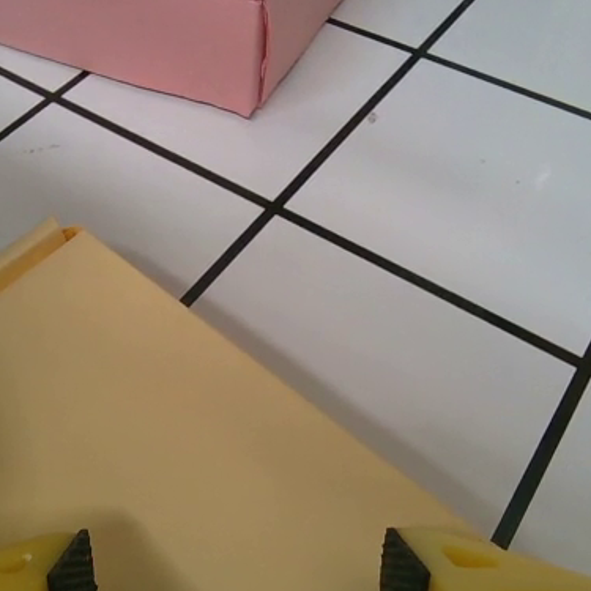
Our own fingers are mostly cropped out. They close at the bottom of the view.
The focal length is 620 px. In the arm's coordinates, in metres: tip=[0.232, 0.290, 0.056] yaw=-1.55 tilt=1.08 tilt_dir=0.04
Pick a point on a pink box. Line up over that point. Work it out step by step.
Pink box: at (197, 24)
Where the gripper would land: (238, 575)
Gap right in the picture ≈ -0.009 m
Gap up in the picture ≈ 0.173 m
Picture right, in the arm's axes = (cos(yaw), sin(yaw)) = (cos(-1.55), sin(-1.55)) = (0.021, -1.000)
Picture up, in the arm's axes = (-sin(yaw), cos(yaw)) = (1.000, 0.021)
Move = gap right × picture right + gap up × picture up = -0.009 × (0.021, -1.000) + 0.173 × (1.000, 0.021) = (0.173, 0.013) m
Target = tip + move = (0.232, 0.290) + (0.173, 0.013) = (0.405, 0.303) m
Distance to move = √(0.173² + 0.013²) = 0.173 m
Lined up before the move (within 0.02 m)? 0.173 ≥ 0.02, so no
